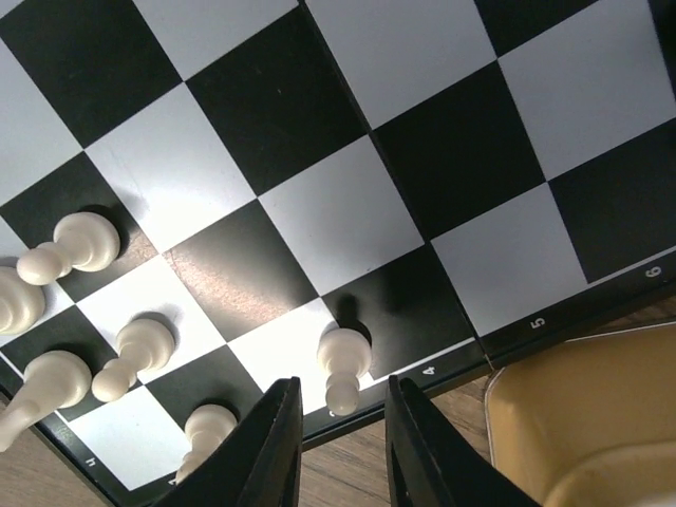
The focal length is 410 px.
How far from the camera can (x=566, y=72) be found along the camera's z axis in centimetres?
9.2

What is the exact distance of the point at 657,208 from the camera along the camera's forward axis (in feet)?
0.333

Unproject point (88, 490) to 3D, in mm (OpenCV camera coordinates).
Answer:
(-100, 96, 165)

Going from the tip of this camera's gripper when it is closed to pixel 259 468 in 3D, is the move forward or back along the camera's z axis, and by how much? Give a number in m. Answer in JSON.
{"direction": "back", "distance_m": 0.036}

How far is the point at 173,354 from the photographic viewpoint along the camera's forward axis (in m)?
0.121

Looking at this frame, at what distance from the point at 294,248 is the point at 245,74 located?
4.4cm

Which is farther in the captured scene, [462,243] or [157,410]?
[157,410]

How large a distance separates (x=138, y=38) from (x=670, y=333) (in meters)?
0.166

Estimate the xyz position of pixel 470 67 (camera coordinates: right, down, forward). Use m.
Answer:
(0.030, -0.042, 0.092)

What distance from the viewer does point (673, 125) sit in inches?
3.73

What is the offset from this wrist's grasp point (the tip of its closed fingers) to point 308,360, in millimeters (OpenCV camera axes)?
(-9, -3, 25)

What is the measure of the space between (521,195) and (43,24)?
119 mm

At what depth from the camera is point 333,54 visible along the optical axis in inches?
3.64

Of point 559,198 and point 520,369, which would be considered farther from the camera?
point 520,369

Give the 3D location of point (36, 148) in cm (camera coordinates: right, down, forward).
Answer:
(-7.5, -2.6, 10.2)

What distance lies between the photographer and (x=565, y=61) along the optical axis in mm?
91

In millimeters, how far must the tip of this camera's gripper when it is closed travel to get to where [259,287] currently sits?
38

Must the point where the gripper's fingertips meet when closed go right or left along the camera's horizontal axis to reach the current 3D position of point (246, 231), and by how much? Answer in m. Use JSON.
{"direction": "left", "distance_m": 0.025}

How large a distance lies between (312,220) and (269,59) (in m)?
0.039

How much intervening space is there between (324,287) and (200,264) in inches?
1.35

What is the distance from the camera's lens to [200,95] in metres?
0.096

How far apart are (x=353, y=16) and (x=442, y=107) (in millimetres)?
28

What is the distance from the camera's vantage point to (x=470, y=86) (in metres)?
0.094

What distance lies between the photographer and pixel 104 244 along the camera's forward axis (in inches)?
4.12
